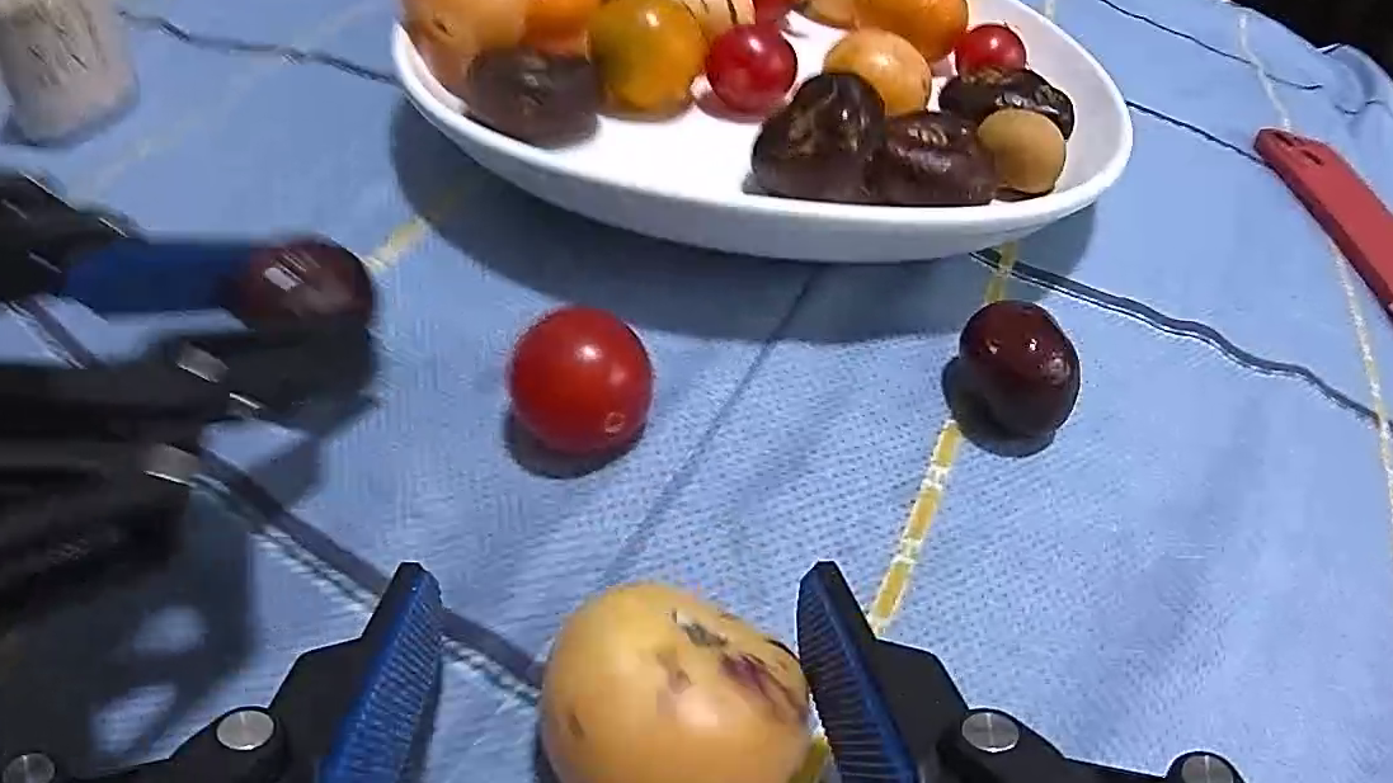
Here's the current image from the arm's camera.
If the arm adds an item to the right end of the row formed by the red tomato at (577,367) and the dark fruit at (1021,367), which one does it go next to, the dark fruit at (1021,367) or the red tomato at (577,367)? The dark fruit.
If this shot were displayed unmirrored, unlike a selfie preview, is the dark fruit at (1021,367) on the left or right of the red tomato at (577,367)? Right.
